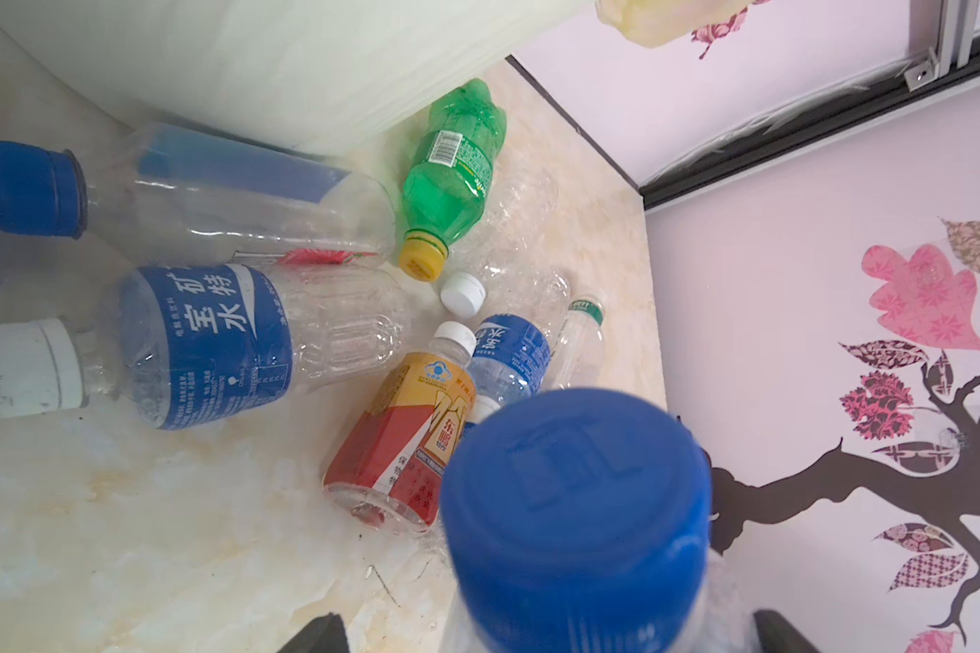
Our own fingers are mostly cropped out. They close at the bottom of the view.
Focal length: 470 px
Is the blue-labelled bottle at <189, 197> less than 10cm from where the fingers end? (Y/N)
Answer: N
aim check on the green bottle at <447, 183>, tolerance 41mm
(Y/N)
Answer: N
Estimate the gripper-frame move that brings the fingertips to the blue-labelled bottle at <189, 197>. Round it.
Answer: left by 0.15m / up by 0.06m / forward by 0.15m
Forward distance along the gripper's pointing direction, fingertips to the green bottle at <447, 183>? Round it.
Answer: 0.29m
